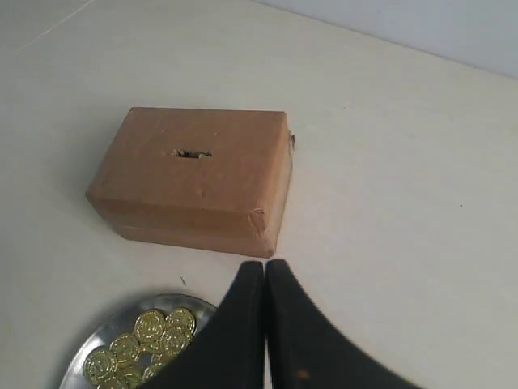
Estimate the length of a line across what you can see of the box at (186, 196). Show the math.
Actual size ≈ 16.0 cm
Endpoints: (180, 245), (198, 109)
Apparent size = sqrt((198 - 180)^2 + (245 - 109)^2) = 137 px
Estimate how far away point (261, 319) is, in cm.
9.4
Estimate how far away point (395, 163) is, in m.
0.503
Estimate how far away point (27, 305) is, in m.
0.475
